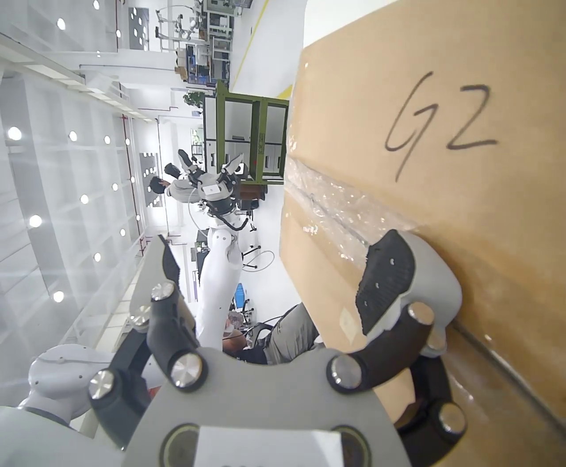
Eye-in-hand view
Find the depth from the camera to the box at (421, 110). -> Somewhere near 0.082 m.
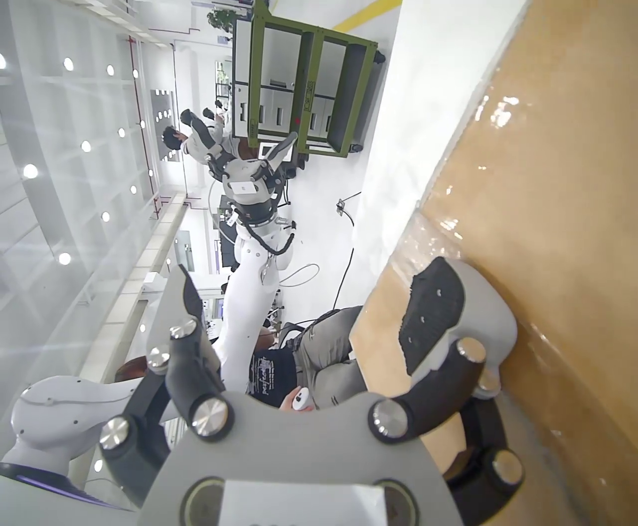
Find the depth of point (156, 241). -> Somewhere near 5.595 m.
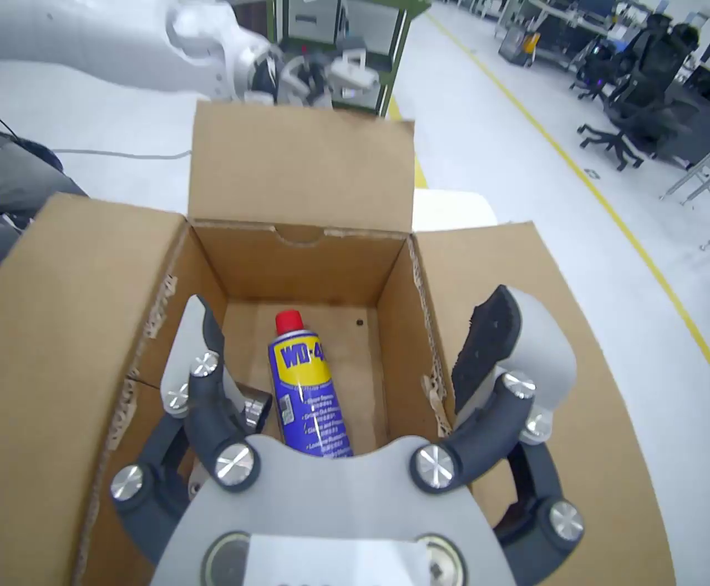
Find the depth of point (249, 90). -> Somewhere near 0.298 m.
